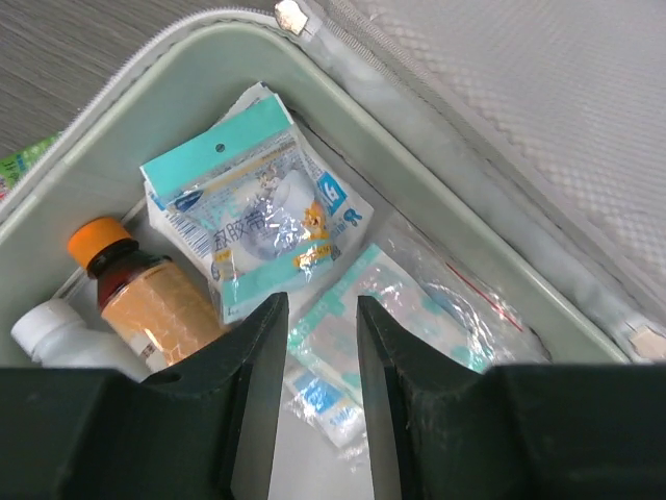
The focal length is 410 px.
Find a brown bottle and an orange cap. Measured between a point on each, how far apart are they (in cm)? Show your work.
Brown bottle: pixel (149, 301), depth ≈ 19.5 cm
Orange cap: pixel (100, 233), depth ≈ 20.6 cm
Gap across the image ≈ 4.5 cm
Depth gap = 20.6 - 19.5 = 1.1 cm
Straight-line distance = √(gap across the image² + depth gap²) = √(4.5² + 1.1²) = 4.6 cm
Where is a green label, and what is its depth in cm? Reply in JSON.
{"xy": [17, 164], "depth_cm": 23.1}
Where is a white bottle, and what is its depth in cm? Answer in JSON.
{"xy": [54, 335], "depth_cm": 20.5}
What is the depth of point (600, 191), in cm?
14.4
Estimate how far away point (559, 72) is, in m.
0.16
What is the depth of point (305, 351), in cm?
21.5
